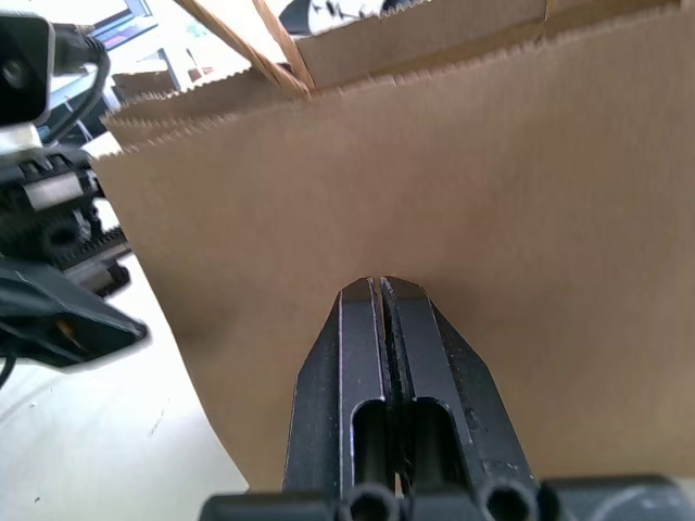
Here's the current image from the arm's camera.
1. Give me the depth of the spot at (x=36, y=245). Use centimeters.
The depth is 13.6 cm.
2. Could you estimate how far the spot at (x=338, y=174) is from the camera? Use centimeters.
About 9.1 cm from the camera.
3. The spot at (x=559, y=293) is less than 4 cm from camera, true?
no
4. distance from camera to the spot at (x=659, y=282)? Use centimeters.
8.9 cm.
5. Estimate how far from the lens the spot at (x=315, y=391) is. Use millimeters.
It's 66 mm away.
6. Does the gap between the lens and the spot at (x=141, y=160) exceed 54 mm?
yes
